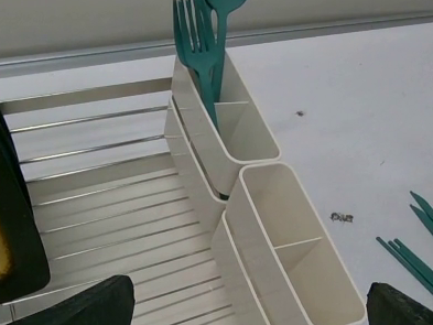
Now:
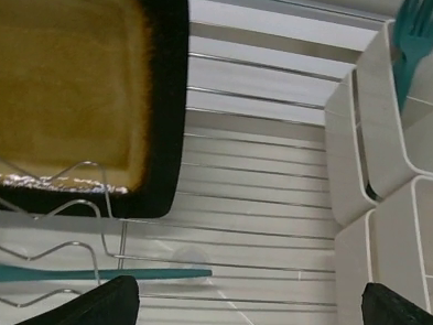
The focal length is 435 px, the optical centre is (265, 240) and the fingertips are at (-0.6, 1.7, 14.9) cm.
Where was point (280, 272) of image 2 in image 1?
[179, 295]
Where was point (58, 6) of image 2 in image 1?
out of view
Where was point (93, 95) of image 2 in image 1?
out of view
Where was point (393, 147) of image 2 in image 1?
[217, 149]
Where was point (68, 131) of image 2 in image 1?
out of view
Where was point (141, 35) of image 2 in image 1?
out of view
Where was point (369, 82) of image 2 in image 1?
[183, 101]
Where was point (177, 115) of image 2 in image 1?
[13, 190]
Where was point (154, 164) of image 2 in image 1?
[14, 241]
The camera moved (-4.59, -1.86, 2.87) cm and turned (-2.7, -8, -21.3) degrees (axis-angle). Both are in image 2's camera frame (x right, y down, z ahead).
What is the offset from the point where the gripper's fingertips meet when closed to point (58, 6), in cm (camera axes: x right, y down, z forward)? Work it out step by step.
Match in image 1: out of view, so can't triangulate
Depth ≈ 21.6 cm
Right of the camera ≈ -10.4 cm
Down from the camera ≈ -11.8 cm
From the fingertips = (right, down, depth) − fingertips = (-10.4, -11.8, 21.6) − (-0.6, 1.7, 14.9) = (-9.8, -13.5, 6.7) cm
Between the fingers? no
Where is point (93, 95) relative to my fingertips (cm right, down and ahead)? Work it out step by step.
Match in image 1: out of view, so can't triangulate
Depth ≈ 25.9 cm
Right of the camera ≈ -10.4 cm
Down from the camera ≈ -8.8 cm
From the fingertips = (right, down, depth) − fingertips = (-10.4, -8.8, 25.9) − (-0.6, 1.7, 14.9) = (-9.8, -10.5, 11.0) cm
Between the fingers? no
